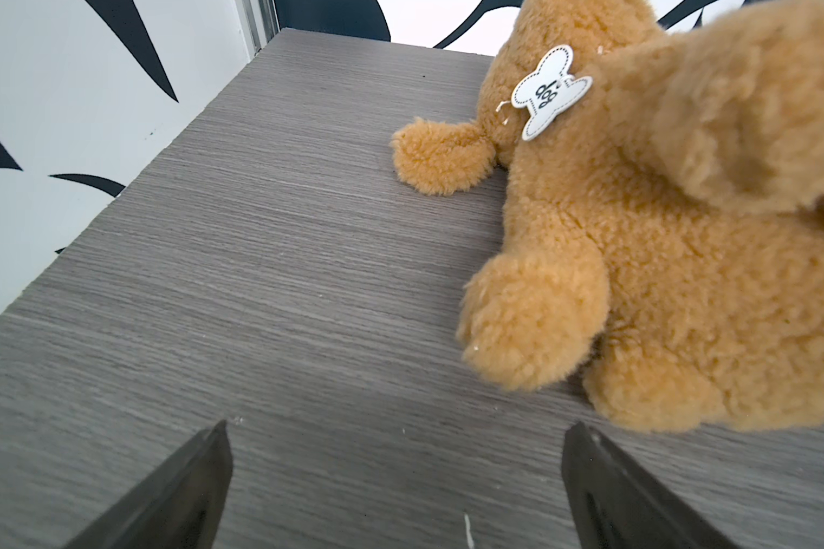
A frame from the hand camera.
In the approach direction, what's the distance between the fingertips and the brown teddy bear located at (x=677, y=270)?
2.0 in
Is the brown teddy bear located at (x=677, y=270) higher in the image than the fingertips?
yes
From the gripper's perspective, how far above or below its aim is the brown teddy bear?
0.9 in up
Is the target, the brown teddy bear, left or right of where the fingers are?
right
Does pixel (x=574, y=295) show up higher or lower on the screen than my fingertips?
higher
